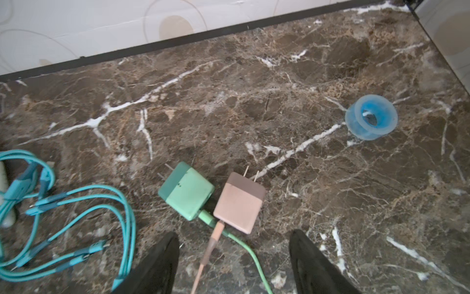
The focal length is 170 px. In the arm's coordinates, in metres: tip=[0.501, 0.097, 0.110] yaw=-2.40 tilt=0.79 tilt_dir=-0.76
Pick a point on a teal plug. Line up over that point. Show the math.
Teal plug: pixel (186, 190)
Where the gripper would land: (237, 225)
Error right in the picture ≈ -0.052 m
Error up in the picture ≈ 0.031 m
Picture right, in the arm's axes = (cos(yaw), sin(yaw)) = (cos(-2.40), sin(-2.40)) = (-0.737, -0.675)
Picture up, in the arm's axes = (-sin(yaw), cos(yaw)) = (0.675, -0.737)
Move = error right × picture right + error up × picture up = -0.052 × (-0.737, -0.675) + 0.031 × (0.675, -0.737) = (0.059, 0.012) m
Goal = tip + move = (0.501, 0.097) + (0.059, 0.012) = (0.560, 0.109) m
Distance to move = √(0.059² + 0.012²) = 0.060 m
Lined up before moving (within 0.02 m)? 0.060 ≥ 0.02, so no
